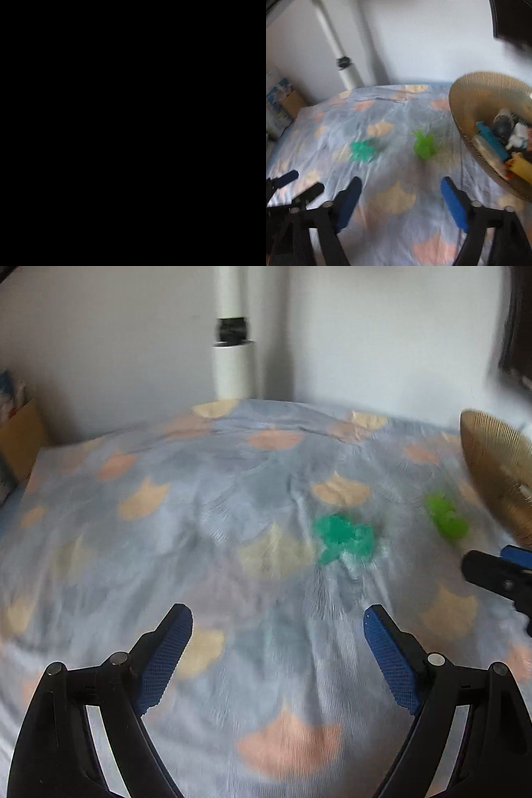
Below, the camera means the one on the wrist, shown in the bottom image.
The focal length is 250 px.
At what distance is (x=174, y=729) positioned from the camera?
10.5 centimetres

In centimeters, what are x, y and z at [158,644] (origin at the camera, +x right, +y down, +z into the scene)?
(-3.8, 3.9, 7.5)

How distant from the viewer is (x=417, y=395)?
302mm

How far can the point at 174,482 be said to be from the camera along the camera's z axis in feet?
0.718

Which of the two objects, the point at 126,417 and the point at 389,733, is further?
the point at 126,417

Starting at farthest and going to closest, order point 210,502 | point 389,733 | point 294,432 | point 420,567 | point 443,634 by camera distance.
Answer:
point 294,432
point 210,502
point 420,567
point 443,634
point 389,733

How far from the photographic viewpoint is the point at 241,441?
0.798ft

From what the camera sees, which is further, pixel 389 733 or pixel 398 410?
pixel 398 410

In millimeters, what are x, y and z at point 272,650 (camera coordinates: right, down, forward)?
(4, 71, 139)

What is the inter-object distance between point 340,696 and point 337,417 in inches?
11.22

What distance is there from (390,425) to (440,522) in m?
0.172

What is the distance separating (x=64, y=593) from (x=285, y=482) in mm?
220

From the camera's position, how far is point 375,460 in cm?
25.4

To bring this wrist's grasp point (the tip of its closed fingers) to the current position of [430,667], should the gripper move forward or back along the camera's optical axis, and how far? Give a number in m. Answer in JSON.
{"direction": "back", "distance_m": 0.071}

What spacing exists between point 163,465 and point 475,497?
35.3cm

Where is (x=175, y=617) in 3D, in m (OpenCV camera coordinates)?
(-0.037, 0.034, 0.093)

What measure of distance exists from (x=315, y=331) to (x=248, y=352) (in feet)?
0.389

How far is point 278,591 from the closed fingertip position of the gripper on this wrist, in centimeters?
3.5

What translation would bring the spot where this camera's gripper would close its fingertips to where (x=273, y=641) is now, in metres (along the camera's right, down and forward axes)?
(0.000, 0.028, 0.013)

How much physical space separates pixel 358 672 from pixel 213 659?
88mm

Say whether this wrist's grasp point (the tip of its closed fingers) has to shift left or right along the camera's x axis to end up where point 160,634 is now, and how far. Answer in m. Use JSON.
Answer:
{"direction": "left", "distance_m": 0.044}

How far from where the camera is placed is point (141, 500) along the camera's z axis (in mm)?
218

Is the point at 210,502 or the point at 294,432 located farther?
the point at 294,432

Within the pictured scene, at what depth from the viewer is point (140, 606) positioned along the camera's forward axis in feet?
0.513

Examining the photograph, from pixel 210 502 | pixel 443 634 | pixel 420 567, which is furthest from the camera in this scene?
pixel 210 502

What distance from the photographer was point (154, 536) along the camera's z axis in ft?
0.631

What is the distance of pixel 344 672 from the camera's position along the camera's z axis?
5.00 inches
